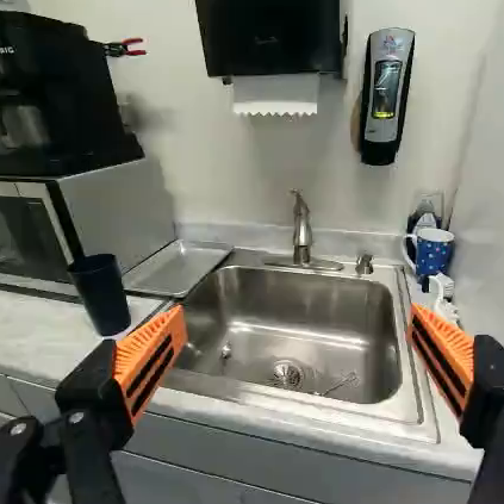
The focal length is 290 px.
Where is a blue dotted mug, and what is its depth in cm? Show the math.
Pixel: (433, 242)
Edge pixels: (427, 228), (436, 273)
Span in pixels = sqrt((436 - 427)^2 + (273 - 228)^2) = 46 px
True span ≈ 12.3 cm
Depth = focal length * true span / span in pixels = 290 * 12.3 / 46 = 77.5 cm
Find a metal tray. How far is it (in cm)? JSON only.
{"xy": [168, 274], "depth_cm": 88.6}
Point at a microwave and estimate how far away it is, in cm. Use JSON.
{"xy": [10, 230], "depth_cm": 68.3}
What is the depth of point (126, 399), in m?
0.120
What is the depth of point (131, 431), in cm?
12.4
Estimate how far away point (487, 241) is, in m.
0.567
